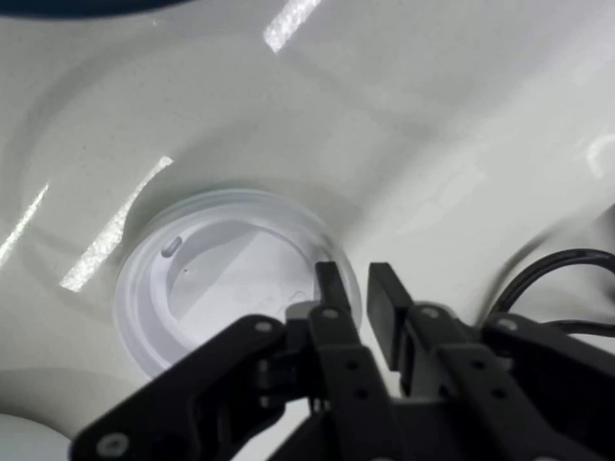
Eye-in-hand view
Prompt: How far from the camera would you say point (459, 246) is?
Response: 23.7 centimeters.

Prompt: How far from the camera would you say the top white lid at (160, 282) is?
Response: 19.7 centimeters.

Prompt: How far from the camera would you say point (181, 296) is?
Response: 20.5 centimeters.

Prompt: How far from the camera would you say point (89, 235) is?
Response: 18.5 centimeters.

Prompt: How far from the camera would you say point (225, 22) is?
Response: 15.8 centimeters.

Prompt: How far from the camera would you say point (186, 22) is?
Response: 15.5 centimeters.

